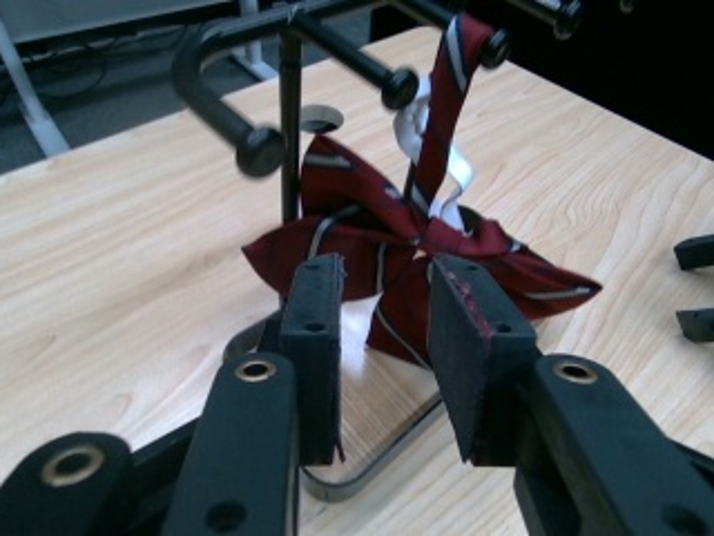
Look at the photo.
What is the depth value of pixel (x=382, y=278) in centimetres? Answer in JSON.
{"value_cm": 23.4}
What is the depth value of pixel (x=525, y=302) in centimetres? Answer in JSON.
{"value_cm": 21.3}
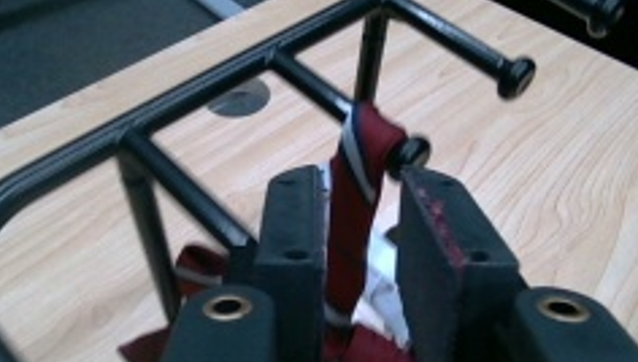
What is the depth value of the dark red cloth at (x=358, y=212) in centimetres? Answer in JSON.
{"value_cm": 14.9}
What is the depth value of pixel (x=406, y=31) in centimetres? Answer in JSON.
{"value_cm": 49.0}
